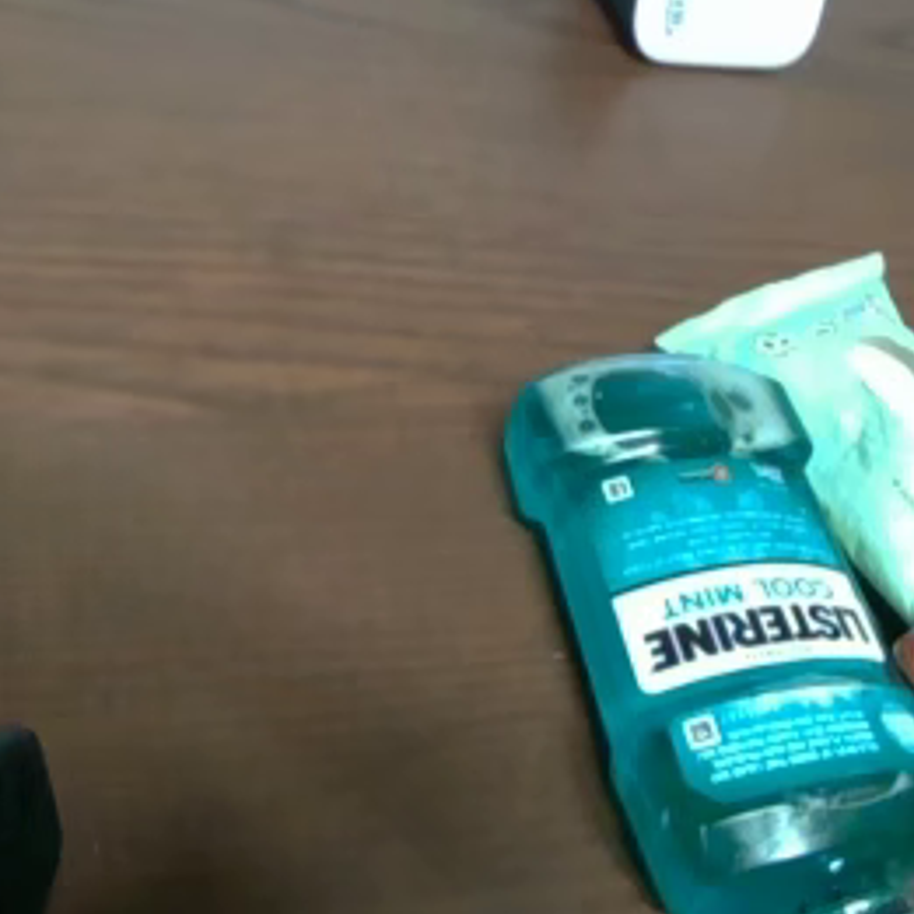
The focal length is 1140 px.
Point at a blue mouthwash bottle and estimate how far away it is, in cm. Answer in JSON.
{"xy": [779, 765], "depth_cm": 21.2}
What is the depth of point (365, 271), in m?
0.350
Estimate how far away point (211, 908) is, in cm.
20.9
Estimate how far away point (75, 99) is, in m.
0.382
